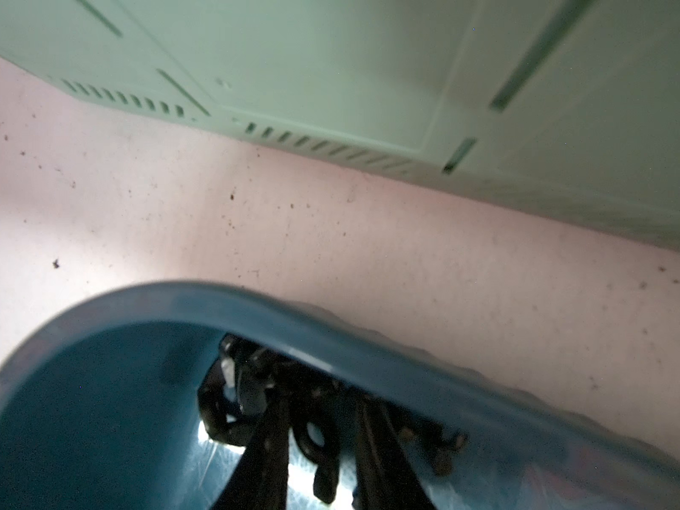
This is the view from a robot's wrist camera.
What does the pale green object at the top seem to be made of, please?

It seems to be made of plastic.

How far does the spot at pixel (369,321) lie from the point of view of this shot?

105 mm

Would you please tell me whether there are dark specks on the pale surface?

Yes, there are small dark specks scattered across the pale surface.

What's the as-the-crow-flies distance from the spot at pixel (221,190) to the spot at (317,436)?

95 mm

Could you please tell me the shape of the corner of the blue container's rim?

Rounded, like a curve

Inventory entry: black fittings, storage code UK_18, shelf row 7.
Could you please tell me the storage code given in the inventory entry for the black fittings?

The storage code given is UK_18.

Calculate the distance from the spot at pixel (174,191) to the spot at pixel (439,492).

145 mm

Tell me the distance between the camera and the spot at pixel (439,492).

100 mm

